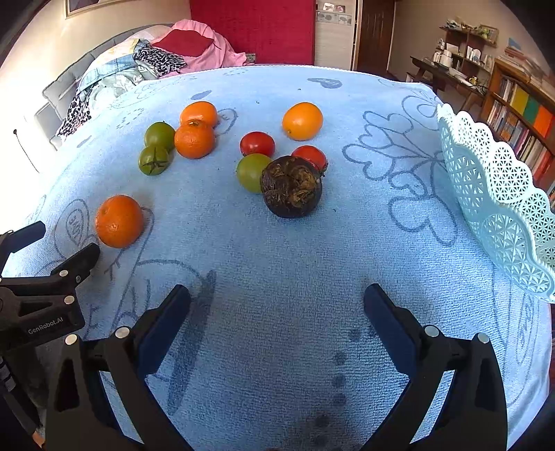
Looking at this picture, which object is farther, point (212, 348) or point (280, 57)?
point (280, 57)

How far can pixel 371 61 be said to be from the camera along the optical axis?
331.7 centimetres

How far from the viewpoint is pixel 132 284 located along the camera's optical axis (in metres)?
0.11

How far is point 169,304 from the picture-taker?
0.08m

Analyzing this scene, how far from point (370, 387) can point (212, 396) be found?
0.08 m

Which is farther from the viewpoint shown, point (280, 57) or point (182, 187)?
point (280, 57)

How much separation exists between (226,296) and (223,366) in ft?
0.13

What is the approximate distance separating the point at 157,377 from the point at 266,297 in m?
0.08

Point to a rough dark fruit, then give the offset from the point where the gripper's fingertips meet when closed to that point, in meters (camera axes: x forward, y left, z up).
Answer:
(291, 187), offset (-0.010, -0.008, 0.059)

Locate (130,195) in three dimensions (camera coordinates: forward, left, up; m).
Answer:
(0.159, 0.129, 0.028)

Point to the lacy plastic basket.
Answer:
(492, 194)

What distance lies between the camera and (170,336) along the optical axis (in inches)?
3.11

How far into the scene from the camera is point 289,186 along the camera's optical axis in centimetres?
11.9

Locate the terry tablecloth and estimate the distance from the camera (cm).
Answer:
(277, 249), 12.6 cm

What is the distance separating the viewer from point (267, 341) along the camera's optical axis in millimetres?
96

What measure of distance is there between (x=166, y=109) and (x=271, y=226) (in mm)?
275

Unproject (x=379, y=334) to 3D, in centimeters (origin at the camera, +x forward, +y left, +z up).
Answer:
(8.3, -4.9, -5.0)

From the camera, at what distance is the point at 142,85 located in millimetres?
405

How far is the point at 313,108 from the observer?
0.17m

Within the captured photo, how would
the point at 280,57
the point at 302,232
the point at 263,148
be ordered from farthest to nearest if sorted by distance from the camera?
the point at 280,57 → the point at 263,148 → the point at 302,232
